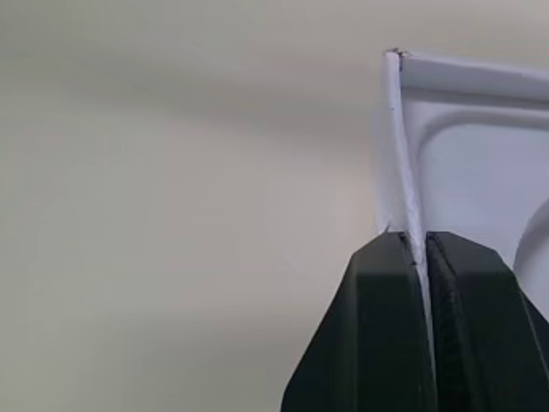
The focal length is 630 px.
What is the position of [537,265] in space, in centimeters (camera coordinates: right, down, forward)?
(4.7, 1.1, 10.8)

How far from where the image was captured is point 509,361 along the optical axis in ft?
0.206

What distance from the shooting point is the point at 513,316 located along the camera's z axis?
0.068 m

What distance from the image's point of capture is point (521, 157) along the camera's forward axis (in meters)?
0.111

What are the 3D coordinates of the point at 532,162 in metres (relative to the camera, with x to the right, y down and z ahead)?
(0.047, -0.008, 0.111)

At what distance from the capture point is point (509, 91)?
11.2 cm

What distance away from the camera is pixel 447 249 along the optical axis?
82mm

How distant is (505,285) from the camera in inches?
2.87

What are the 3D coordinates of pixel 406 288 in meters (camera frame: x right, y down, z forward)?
(0.016, 0.010, 0.075)

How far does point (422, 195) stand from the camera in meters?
0.105

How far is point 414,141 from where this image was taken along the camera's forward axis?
0.108m

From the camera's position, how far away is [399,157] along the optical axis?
100 mm
